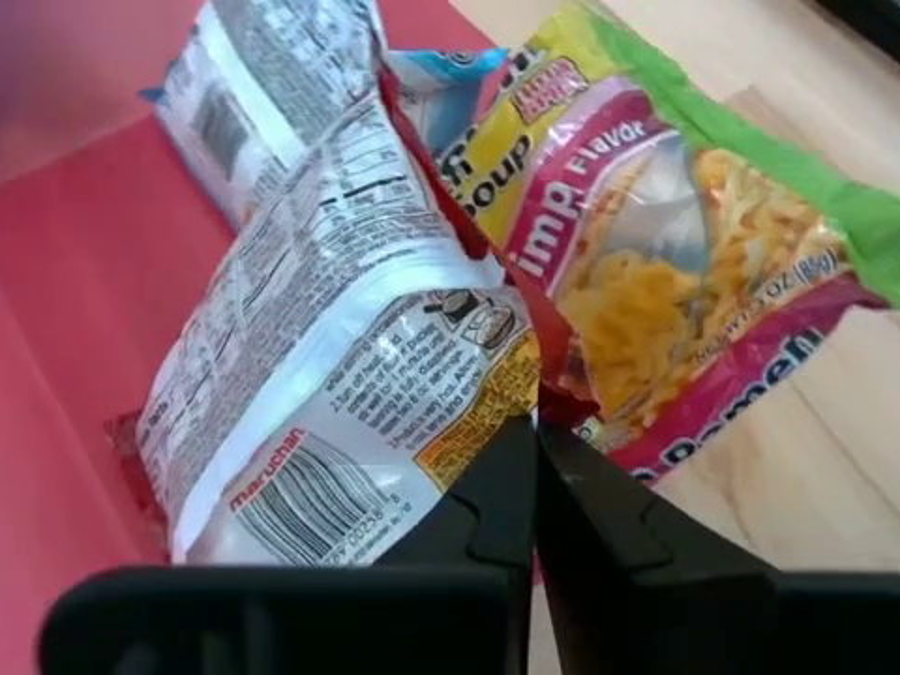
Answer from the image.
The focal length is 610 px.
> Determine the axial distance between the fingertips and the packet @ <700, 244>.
Estimated 0.019m.
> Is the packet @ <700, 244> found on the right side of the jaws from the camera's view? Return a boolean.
true
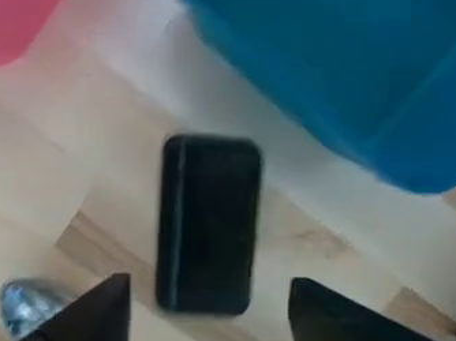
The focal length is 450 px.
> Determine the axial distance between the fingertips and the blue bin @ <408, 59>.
Estimated 0.125m.
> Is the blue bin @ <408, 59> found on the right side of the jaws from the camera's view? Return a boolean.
true
